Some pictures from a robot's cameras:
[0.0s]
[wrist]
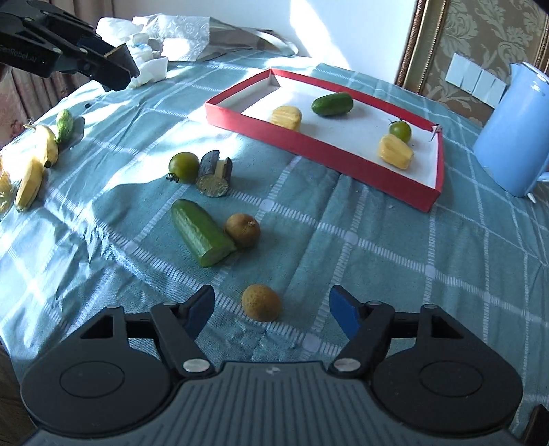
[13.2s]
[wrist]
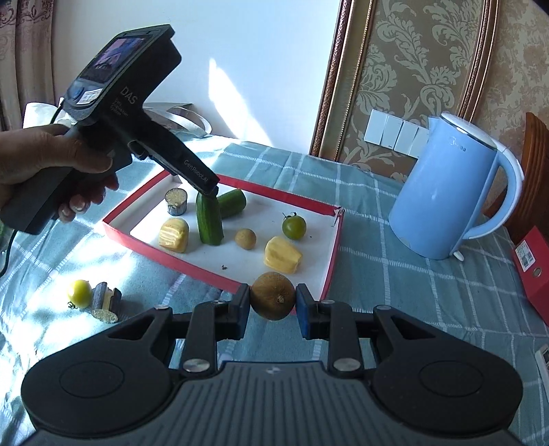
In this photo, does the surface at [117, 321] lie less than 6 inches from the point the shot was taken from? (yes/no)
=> No
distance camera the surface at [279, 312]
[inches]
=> About 5.1 inches from the camera.
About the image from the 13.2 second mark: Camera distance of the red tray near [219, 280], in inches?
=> Its depth is about 11.0 inches.
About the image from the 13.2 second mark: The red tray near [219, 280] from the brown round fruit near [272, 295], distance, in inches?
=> About 6.4 inches, straight-line.
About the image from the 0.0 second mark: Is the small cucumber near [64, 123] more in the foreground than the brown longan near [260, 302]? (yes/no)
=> No
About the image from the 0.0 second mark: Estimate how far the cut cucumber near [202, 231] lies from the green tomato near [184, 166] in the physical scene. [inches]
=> Straight line: 3.5 inches.
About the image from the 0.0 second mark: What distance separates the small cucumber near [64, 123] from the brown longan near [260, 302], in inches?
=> I get 17.4 inches.
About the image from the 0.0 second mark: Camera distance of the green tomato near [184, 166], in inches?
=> The depth is 9.7 inches.
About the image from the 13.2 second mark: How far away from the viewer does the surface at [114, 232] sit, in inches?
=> The camera is 11.8 inches from the surface at [114, 232].
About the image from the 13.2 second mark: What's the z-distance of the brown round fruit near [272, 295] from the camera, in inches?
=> It's roughly 5.2 inches from the lens.
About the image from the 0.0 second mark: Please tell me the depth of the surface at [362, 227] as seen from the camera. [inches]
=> That's 9.6 inches.
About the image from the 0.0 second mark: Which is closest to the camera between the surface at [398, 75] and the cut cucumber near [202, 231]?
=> The cut cucumber near [202, 231] is in front.
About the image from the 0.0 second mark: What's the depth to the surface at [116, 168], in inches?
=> That's 10.9 inches.
